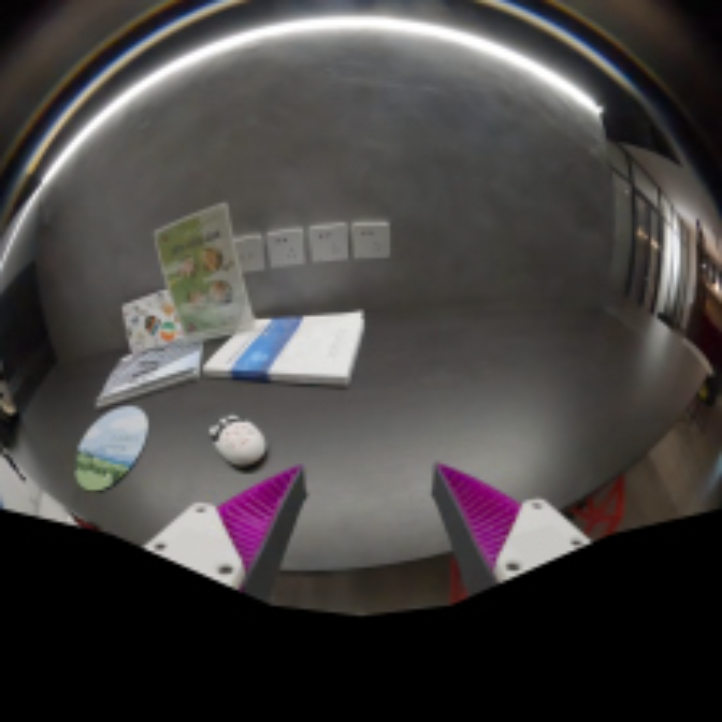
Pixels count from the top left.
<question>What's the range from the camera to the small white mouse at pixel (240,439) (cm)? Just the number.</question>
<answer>33.1</answer>
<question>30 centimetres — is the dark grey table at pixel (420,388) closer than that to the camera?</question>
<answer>No</answer>
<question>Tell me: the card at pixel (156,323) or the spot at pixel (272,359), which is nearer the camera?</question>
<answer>spot at pixel (272,359)</answer>
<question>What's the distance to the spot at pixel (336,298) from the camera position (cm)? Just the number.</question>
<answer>70.9</answer>
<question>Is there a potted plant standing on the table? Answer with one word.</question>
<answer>No</answer>
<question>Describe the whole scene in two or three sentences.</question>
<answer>A dark table stands against a grey wall with a row of white power sockets and a bright curved strip of light above. On its left side are printed booklets or cards, a white stack with a blue band, an oval mat with a landscape picture, and a small white mouse-shaped object. Two gripper fingers with purple ribbed inserts reach in from the bottom.</answer>
